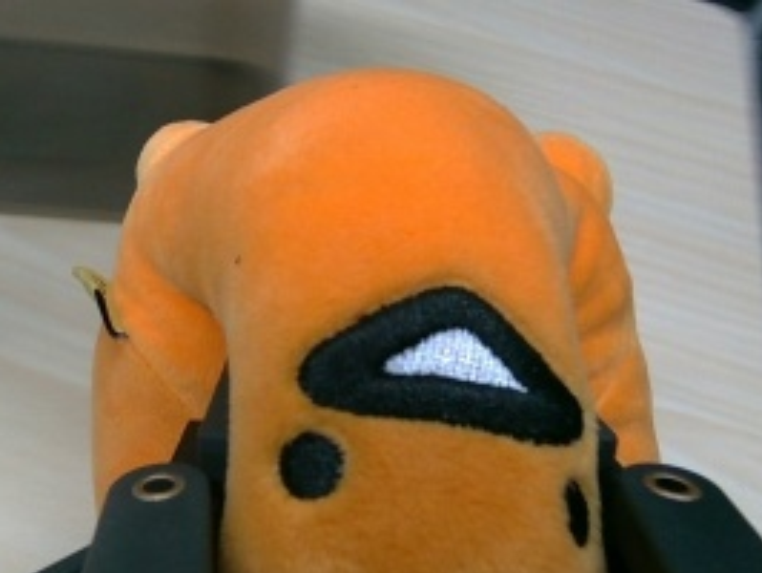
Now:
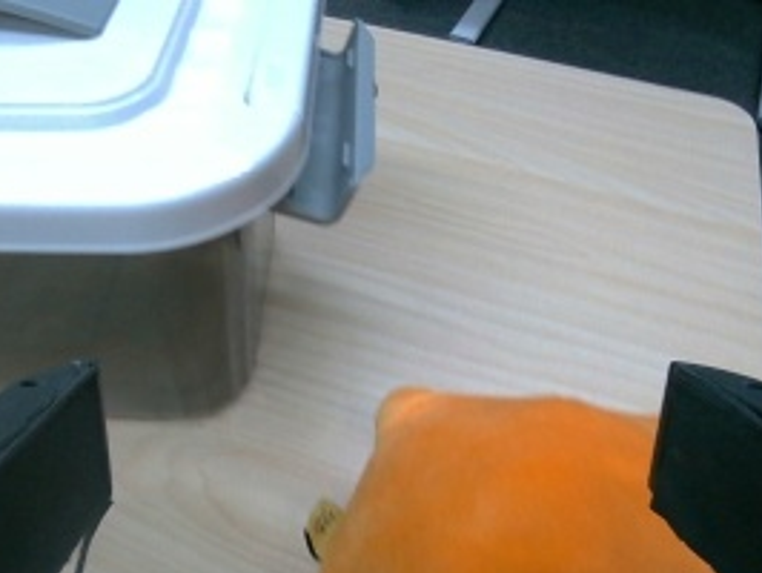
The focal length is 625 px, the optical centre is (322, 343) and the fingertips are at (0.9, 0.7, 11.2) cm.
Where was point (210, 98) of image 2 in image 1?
out of view
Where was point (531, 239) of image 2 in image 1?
[533, 101]
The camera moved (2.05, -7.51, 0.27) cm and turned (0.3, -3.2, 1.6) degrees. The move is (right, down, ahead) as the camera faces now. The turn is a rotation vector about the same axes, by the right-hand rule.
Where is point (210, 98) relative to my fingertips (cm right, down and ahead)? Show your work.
Match in image 1: out of view, so can't triangulate
Depth ~ 15.7 cm
Right of the camera = (x - centre x) * depth / focal length = (210 - 322) * 15.7 / 625 = -2.8 cm
Down from the camera = (y - centre y) * depth / focal length = (98 - 343) * 15.7 / 625 = -6.2 cm
Offset = (right, down, depth) - fingertips = (-2.8, -6.2, 15.7) - (0.9, 0.7, 11.2) = (-3.7, -6.9, 4.5) cm
Between the fingers? no
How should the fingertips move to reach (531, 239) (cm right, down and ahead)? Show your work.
Match in image 1: (533, 101)
Lens distortion: small
With the camera's turn undone = (533, 101) rotated by (-0.3, 3.2, -1.6) degrees = (565, 93)
Disparity in y = 93 - 239 = -146 px
Pixels from centre = 93 - 343 = -250 px
Depth = (focal length * move down - pixels from centre * move ahead) / disparity = (625 * (-7.51) - (-250) * 0.27) / (-146) = (-4693.75 - (-67.5)) / (-146) = -4626.25 / (-146) = 31.7 cm
Right of the camera = (x - centre x) * depth / focal length = (531 - 322) * 31.7 / 625 = 10.6 cm
Down from the camera = (y - centre y) * depth / focal length = (239 - 343) * 31.7 / 625 = -5.3 cm
Offset = (right, down, depth) - fingertips = (10.6, -5.3, 31.7) - (0.9, 0.7, 11.2) = (9.7, -6.0, 20.5) cm
Between the fingers? no
